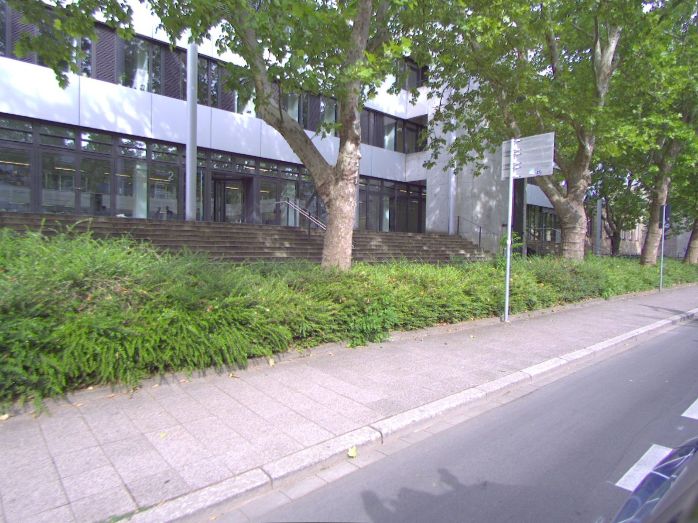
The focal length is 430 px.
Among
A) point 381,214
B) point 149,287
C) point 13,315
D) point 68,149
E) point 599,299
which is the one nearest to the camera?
point 13,315

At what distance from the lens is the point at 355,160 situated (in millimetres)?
6552

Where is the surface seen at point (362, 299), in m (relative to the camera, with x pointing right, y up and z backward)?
(0.18, -0.53, -6.27)

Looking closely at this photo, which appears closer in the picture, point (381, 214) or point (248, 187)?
point (248, 187)

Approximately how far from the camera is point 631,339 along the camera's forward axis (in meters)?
8.05

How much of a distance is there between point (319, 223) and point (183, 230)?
14.7m

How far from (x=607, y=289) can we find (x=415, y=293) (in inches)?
345

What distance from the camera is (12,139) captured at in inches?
525

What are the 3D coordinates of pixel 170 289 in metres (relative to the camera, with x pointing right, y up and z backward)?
(-1.86, -0.28, -4.39)

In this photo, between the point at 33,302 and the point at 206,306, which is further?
the point at 206,306

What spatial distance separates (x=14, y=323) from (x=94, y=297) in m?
0.76

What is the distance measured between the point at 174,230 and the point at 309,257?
6.22 meters

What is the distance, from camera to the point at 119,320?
388 cm

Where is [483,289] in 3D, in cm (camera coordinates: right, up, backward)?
(272, -55, -905)

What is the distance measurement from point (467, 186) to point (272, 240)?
1409 cm

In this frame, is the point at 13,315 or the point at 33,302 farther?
the point at 33,302

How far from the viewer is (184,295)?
4436mm

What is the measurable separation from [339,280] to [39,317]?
3962mm

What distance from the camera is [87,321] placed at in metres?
3.68

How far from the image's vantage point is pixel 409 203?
2777cm

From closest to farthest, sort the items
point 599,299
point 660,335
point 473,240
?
point 660,335, point 599,299, point 473,240

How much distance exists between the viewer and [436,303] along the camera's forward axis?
746 centimetres

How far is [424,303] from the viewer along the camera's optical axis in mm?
7442
